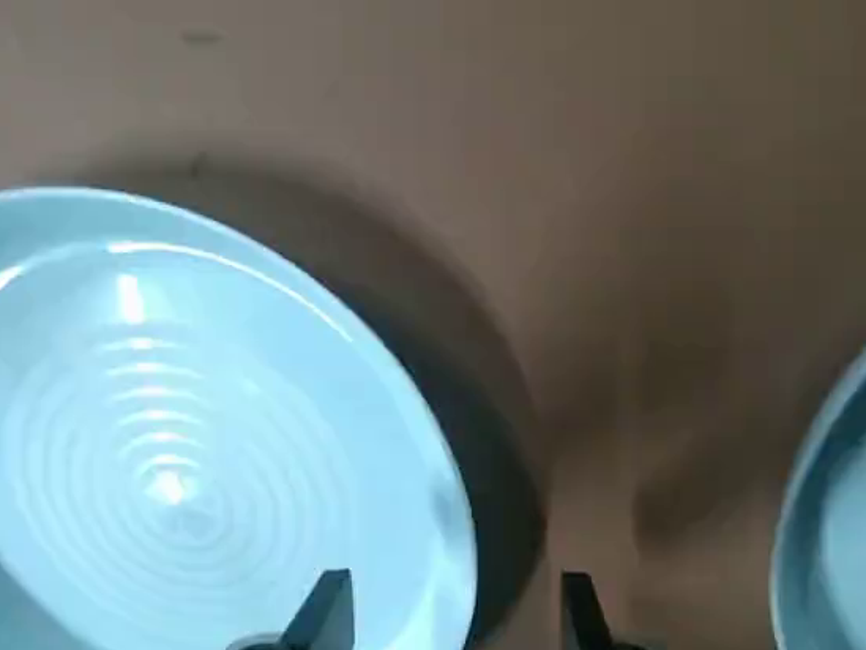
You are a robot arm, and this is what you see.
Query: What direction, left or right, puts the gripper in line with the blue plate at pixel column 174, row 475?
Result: Left
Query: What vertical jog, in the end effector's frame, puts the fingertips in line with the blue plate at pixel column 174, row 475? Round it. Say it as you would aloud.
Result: Two centimetres up
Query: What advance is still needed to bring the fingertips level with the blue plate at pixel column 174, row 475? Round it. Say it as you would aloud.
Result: Three centimetres
